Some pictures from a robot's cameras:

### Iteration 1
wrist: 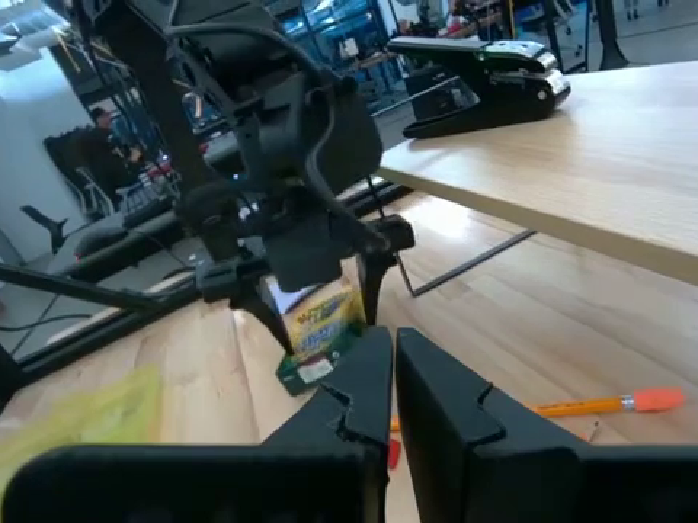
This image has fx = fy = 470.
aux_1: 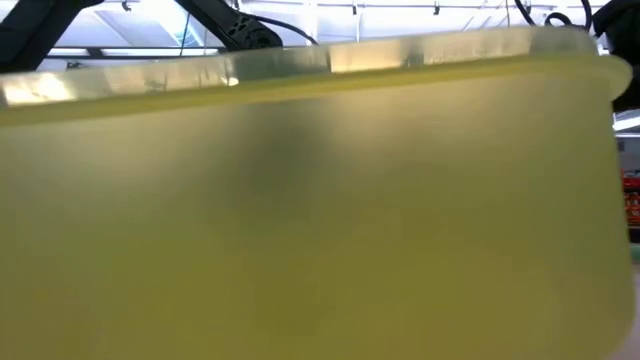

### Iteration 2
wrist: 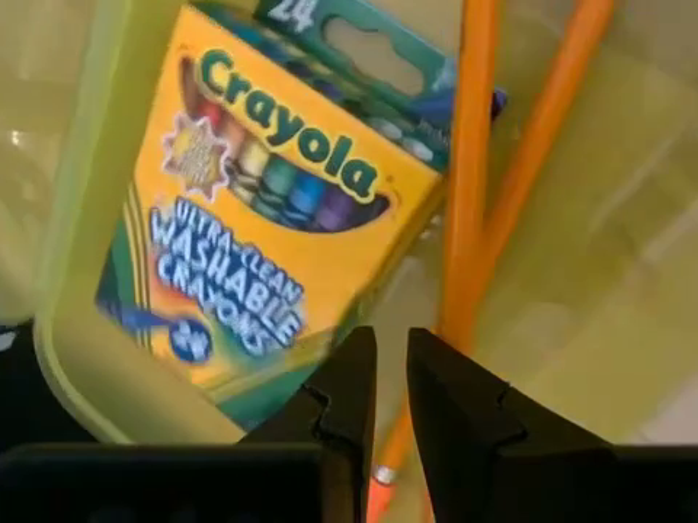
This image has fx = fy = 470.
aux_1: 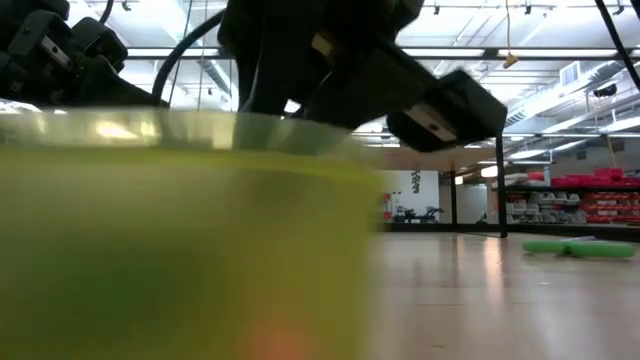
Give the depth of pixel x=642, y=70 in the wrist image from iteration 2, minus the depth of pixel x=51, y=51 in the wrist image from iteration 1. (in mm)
-4606 mm

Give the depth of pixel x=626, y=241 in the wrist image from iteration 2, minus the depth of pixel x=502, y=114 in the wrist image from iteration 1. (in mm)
-232 mm

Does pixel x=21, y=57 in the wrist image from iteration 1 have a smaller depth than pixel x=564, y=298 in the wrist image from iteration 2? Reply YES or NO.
NO

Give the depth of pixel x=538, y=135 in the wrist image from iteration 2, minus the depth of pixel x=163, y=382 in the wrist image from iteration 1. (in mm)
-422 mm

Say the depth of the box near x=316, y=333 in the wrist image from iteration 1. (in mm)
415 mm

